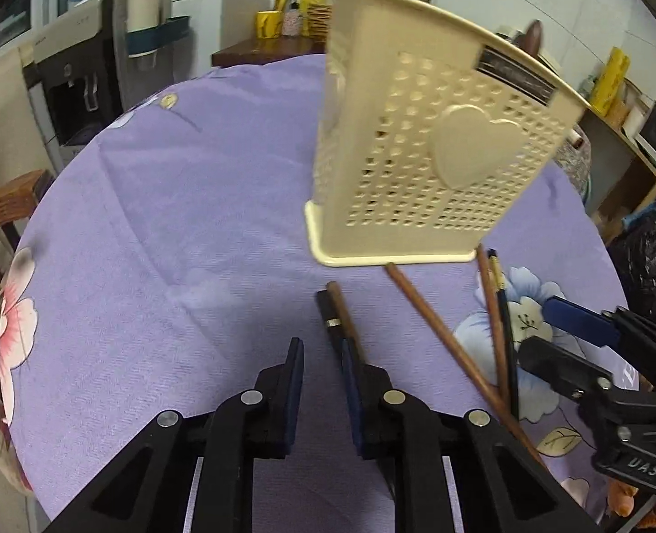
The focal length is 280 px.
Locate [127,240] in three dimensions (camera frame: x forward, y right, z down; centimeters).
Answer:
(16.4, -14.5, -2.0)

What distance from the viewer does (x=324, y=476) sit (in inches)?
4.21

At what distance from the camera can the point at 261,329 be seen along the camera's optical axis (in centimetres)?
14.8

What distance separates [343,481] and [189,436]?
85mm

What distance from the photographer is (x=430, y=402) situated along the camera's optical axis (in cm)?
13.6

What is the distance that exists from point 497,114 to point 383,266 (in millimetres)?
121

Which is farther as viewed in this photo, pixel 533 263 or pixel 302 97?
pixel 302 97

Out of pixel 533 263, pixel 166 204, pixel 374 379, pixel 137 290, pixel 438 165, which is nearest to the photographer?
pixel 374 379

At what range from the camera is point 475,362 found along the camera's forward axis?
15.4cm

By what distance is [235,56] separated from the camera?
52.3 centimetres

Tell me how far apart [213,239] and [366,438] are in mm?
156

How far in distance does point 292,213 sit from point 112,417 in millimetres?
181

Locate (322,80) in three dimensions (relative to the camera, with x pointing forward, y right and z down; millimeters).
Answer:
(360, -8, -286)

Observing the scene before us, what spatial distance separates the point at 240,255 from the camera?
173 millimetres

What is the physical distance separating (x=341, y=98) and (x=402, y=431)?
12.0 cm

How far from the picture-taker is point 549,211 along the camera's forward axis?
275 mm

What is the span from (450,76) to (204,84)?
378 millimetres

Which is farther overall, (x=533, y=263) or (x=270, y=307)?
(x=533, y=263)

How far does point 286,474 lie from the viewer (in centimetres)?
10.5

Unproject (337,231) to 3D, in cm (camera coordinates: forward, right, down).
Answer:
(15.8, 0.5, -2.0)

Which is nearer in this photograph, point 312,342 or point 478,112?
point 478,112

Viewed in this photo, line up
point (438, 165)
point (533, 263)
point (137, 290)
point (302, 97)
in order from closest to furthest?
point (438, 165) → point (137, 290) → point (533, 263) → point (302, 97)

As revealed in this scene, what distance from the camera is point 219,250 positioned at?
173mm
